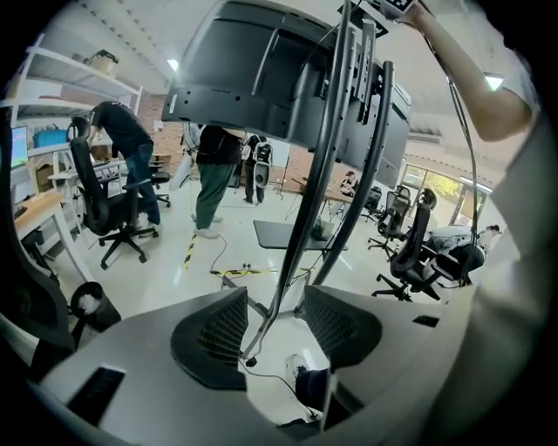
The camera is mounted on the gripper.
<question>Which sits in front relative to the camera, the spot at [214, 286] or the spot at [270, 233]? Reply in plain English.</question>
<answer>The spot at [270, 233], I think.</answer>
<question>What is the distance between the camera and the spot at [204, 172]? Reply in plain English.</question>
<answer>Maybe 42.4 inches.</answer>
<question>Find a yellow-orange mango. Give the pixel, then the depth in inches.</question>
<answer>I don't see the yellow-orange mango anywhere in the frame.</answer>
